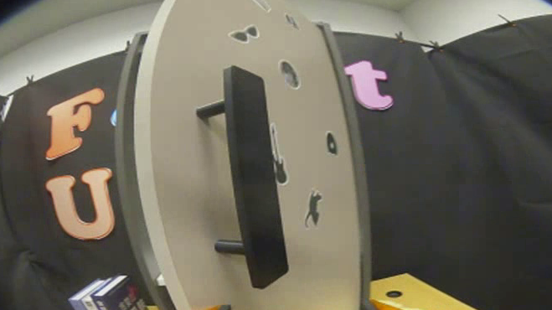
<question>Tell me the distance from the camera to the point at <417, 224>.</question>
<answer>approx. 98 cm</answer>
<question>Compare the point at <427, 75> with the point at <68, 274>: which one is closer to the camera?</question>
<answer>the point at <68, 274></answer>
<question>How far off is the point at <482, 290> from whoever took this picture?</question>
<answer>approx. 82 cm</answer>
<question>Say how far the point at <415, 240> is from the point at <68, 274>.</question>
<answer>approx. 139 cm</answer>
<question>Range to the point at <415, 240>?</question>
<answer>approx. 97 cm</answer>
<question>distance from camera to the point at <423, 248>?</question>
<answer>approx. 96 cm</answer>
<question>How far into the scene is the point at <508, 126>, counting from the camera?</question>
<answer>approx. 83 cm</answer>
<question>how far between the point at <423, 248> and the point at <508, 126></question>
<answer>approx. 72 cm</answer>
